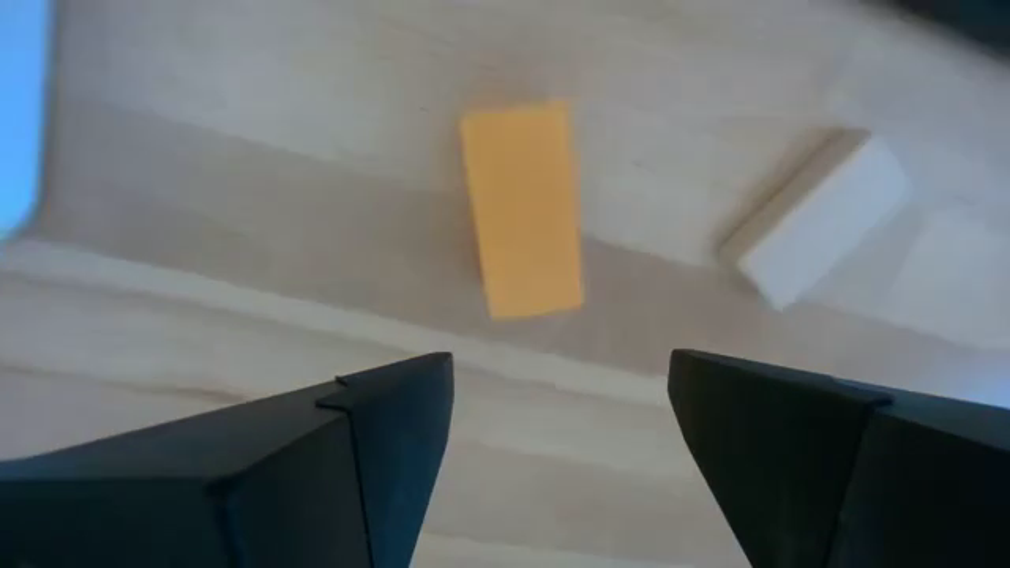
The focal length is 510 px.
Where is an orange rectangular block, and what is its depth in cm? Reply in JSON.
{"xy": [516, 139], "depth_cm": 13.8}
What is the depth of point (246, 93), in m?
0.15
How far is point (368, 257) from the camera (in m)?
0.17
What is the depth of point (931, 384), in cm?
23.9
